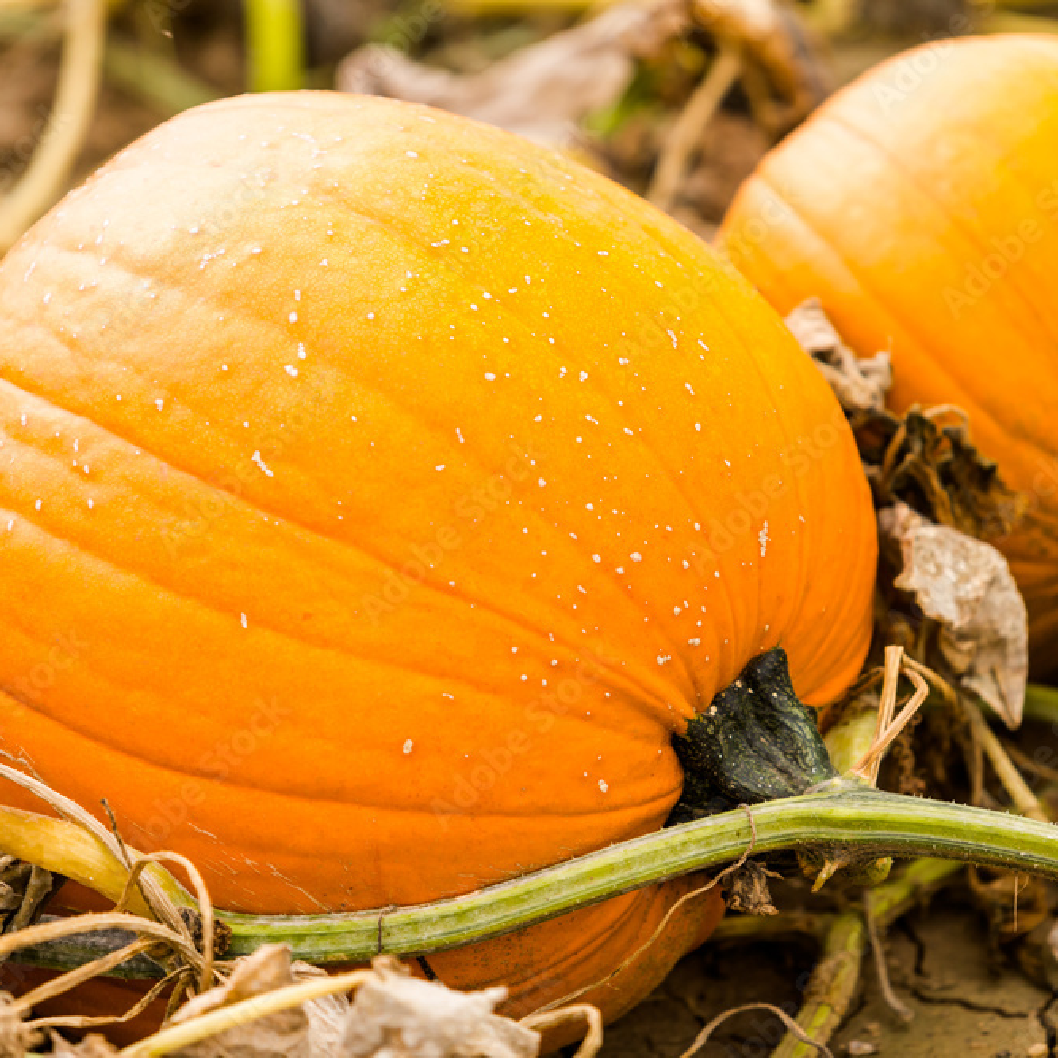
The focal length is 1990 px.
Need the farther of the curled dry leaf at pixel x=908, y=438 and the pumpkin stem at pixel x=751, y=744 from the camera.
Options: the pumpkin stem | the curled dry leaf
the curled dry leaf
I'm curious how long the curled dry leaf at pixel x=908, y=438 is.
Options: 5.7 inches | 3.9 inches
3.9 inches
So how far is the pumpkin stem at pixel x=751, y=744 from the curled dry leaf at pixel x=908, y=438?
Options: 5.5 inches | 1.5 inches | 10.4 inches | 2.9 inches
5.5 inches
